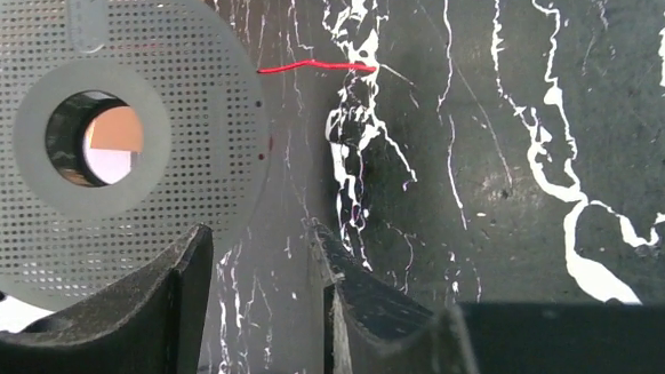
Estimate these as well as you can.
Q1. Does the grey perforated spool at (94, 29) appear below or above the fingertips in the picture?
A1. above

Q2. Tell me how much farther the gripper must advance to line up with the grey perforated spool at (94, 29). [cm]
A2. 15.9 centimeters

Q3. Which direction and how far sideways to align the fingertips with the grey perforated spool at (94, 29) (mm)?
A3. left: 95 millimeters

